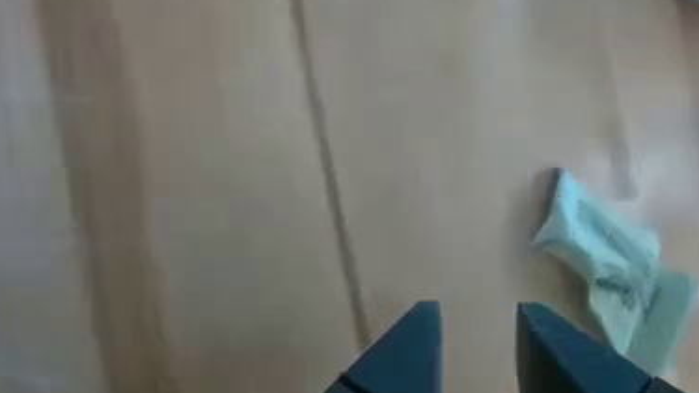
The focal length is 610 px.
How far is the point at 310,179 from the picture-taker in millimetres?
120

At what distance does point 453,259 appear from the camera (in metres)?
0.129

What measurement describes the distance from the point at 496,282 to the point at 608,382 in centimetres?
6.3

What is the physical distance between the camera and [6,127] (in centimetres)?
10.3

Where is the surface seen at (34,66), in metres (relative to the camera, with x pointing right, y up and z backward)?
(-0.049, 0.021, -0.106)

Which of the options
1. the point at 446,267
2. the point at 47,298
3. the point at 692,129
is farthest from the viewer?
the point at 692,129

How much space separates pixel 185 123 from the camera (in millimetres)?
113

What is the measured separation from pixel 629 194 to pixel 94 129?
0.125 metres

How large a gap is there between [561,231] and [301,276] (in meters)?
0.059

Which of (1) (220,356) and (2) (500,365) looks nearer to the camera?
(1) (220,356)

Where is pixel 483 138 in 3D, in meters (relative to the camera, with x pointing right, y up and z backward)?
(0.031, 0.013, -0.138)

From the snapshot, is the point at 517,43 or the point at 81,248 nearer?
the point at 81,248

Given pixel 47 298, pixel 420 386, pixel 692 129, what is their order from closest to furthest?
pixel 420 386 < pixel 47 298 < pixel 692 129

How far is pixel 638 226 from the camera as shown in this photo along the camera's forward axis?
0.498ft

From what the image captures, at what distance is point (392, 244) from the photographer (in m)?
0.124

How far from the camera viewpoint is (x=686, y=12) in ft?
0.576

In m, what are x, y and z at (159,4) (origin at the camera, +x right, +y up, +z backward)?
(-0.033, 0.034, -0.115)

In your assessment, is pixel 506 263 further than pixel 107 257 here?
Yes

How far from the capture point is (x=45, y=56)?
107mm

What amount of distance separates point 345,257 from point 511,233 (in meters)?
0.041

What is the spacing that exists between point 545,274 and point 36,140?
0.342 feet

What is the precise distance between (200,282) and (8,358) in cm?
2.9

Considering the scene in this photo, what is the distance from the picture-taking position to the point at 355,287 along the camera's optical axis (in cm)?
11.9
